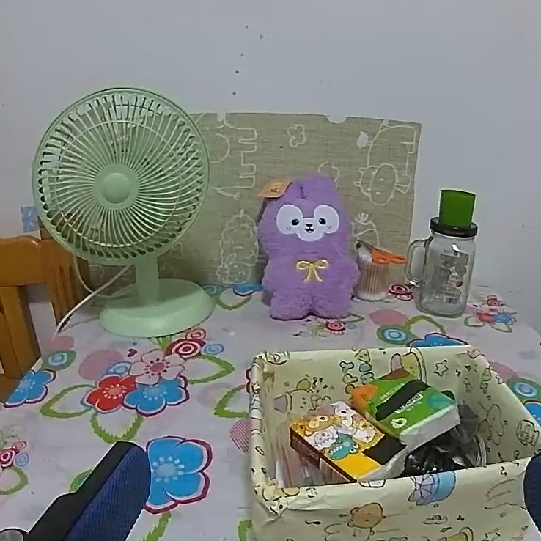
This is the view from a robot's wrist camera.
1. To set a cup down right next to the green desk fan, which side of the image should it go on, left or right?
Left
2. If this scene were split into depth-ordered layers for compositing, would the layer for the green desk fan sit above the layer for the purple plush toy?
Yes
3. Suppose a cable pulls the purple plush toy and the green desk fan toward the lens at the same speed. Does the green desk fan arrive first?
Yes
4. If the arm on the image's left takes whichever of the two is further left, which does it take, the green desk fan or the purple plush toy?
The green desk fan
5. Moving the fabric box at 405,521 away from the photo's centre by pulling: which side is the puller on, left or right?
Right
